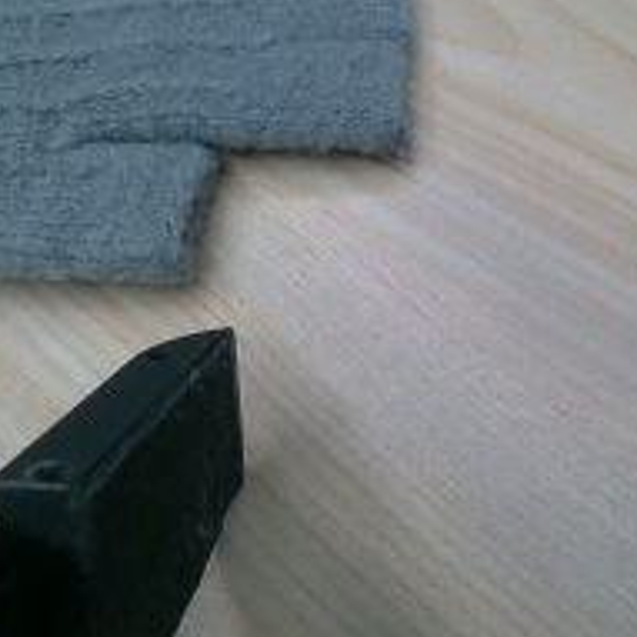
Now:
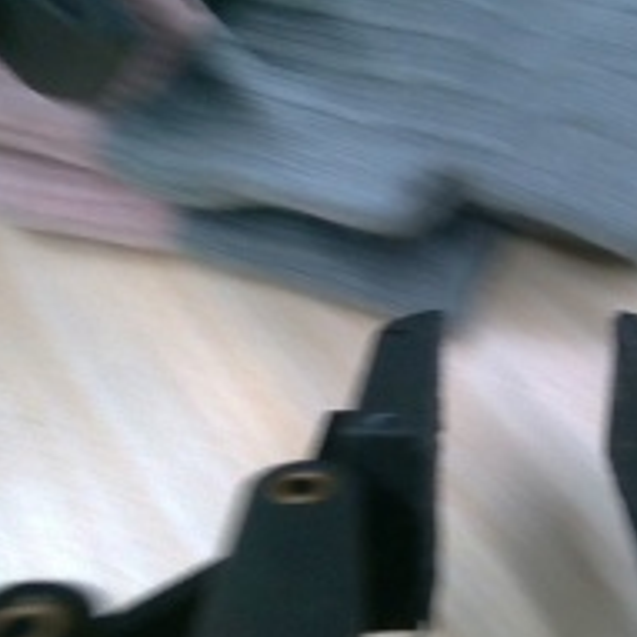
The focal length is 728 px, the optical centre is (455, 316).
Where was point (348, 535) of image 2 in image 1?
on the gripper
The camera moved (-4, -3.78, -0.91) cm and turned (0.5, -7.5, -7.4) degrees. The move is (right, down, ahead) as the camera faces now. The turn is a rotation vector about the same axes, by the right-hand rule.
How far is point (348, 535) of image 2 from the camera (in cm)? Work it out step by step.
Match in image 1: it moves with the camera, so can't triangulate
Depth by eye ≈ 6.1 cm
